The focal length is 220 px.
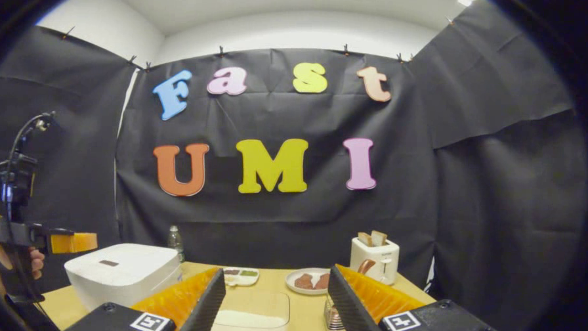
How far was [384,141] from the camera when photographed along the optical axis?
3.647 ft

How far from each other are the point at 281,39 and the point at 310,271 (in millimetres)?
1554

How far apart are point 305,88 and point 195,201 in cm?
91.9

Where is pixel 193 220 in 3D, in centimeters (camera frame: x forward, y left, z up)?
(96.9, 51.6, -31.9)

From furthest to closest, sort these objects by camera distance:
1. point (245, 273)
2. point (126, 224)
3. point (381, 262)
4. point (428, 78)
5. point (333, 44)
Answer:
point (333, 44) → point (428, 78) → point (126, 224) → point (245, 273) → point (381, 262)

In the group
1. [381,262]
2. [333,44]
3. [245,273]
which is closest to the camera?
[381,262]

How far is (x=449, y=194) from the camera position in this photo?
0.918m

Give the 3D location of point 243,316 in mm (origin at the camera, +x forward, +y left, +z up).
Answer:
(395, 118, -434)

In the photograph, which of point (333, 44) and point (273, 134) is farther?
point (333, 44)

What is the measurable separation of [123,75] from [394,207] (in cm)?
192.0

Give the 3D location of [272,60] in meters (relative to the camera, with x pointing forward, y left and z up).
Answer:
(1.143, 0.114, 0.732)

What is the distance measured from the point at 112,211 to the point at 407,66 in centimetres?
218.5

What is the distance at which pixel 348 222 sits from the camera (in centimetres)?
106.7

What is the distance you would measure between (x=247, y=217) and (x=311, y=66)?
105.3 cm

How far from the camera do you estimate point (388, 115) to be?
3.693 ft

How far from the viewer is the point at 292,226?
103.7 cm

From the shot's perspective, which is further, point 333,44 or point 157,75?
point 333,44

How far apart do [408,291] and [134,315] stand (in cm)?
74.7

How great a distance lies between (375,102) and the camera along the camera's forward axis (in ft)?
3.750

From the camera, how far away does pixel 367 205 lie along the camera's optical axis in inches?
42.82

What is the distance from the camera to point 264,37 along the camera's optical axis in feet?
3.971

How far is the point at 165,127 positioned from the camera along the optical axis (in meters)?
1.021
